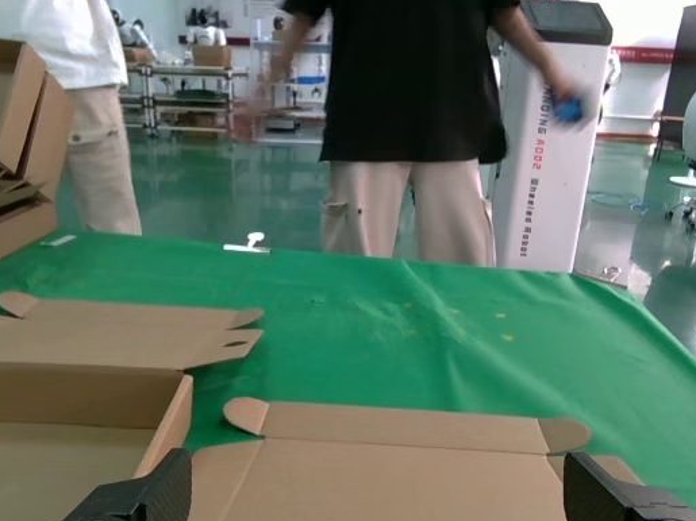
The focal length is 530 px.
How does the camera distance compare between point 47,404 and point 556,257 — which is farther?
point 556,257

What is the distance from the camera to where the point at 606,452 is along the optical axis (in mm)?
435

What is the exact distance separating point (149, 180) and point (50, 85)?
11.326 ft

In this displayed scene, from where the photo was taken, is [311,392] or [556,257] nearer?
[311,392]

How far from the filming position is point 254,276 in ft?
2.48

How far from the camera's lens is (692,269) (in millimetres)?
2687

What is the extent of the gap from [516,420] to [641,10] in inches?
240.69

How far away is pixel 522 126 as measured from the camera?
143.1cm

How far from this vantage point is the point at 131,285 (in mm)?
712

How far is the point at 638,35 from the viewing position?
5266mm

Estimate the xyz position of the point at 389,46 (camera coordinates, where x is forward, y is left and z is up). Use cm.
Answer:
(102.6, -8.2, 42.1)

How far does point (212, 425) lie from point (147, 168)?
172.51 inches

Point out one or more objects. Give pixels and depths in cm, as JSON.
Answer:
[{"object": "plain lid", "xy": [372, 455], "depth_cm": 42.1}]

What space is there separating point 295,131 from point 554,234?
4.77 m

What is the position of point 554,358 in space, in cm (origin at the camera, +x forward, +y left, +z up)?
(57.6, -22.7, -10.7)

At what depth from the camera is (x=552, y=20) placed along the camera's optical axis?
1.34 m

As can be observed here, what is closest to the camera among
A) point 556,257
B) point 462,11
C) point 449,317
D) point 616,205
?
point 449,317

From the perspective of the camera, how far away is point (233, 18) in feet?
19.41
